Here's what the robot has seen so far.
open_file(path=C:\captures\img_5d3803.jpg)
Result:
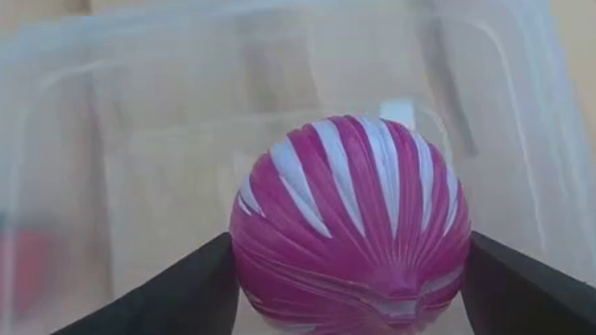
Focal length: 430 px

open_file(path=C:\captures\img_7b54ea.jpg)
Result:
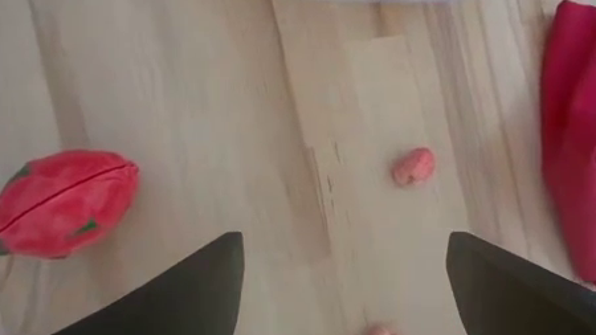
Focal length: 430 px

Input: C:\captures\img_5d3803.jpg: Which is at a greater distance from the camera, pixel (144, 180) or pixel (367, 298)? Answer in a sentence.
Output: Between pixel (144, 180) and pixel (367, 298), the object deeper in the scene is pixel (144, 180).
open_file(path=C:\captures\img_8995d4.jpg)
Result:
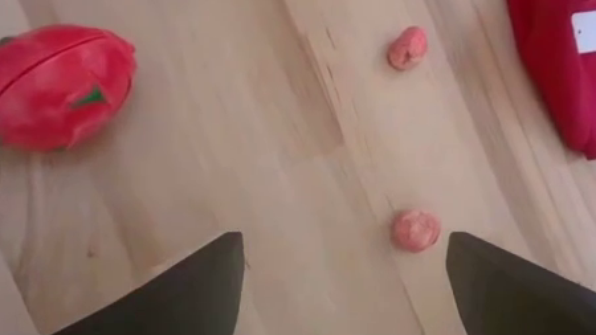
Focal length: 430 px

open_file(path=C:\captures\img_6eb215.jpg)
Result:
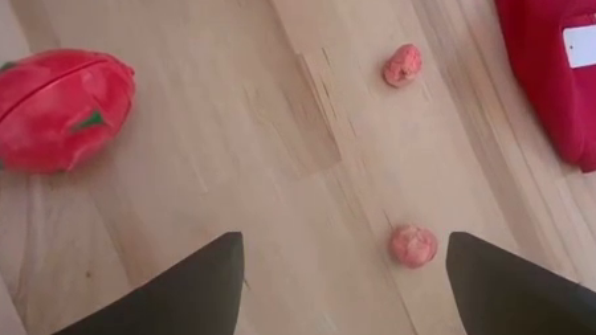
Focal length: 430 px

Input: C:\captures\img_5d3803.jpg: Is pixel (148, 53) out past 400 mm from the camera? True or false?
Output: False.
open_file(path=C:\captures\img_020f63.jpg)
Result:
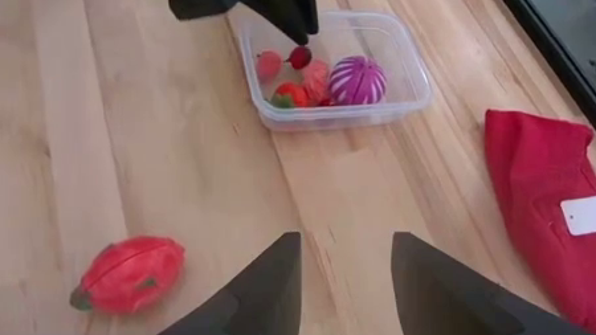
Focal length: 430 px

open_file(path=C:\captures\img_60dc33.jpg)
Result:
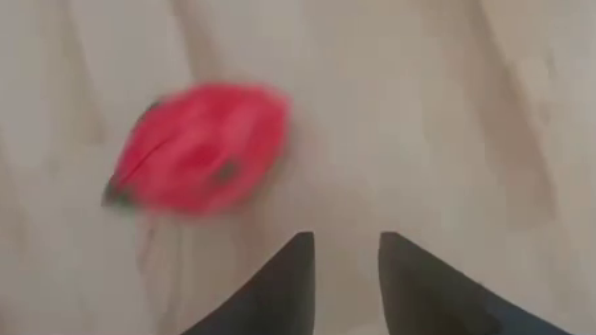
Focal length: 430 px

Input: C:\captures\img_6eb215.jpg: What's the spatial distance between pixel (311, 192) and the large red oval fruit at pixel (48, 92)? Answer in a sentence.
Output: The segment joining pixel (311, 192) and the large red oval fruit at pixel (48, 92) has a length of 146 mm.
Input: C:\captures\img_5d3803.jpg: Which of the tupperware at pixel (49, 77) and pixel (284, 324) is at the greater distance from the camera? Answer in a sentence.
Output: Of the tupperware at pixel (49, 77) and pixel (284, 324), the one farther from the camera is the tupperware at pixel (49, 77).
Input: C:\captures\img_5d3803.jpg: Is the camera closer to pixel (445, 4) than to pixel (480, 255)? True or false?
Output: False.
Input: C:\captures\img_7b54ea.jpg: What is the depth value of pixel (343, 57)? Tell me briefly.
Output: Pixel (343, 57) has a depth from the camera of 294 mm.
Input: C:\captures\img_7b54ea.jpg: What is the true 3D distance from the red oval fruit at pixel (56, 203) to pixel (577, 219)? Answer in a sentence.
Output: The real-world distance between the red oval fruit at pixel (56, 203) and pixel (577, 219) is approximately 347 mm.
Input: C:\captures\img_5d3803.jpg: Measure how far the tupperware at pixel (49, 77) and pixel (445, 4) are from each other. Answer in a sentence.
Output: The distance of the tupperware at pixel (49, 77) from pixel (445, 4) is about 169 mm.
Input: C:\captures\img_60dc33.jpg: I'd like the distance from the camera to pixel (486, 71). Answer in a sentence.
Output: The estimated depth of pixel (486, 71) from the camera is 193 mm.
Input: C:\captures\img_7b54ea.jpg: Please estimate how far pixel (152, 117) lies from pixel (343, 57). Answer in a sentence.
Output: The direct distance between pixel (152, 117) and pixel (343, 57) works out to 131 mm.
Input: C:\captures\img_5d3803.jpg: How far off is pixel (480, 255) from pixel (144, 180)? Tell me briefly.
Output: The Euclidean distance from pixel (144, 180) to pixel (480, 255) measures 128 mm.
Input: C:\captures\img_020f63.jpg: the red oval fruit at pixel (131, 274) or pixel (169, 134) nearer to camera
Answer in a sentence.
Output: Weighing the red oval fruit at pixel (131, 274) against pixel (169, 134) for camera distance, the nearer is the red oval fruit at pixel (131, 274).
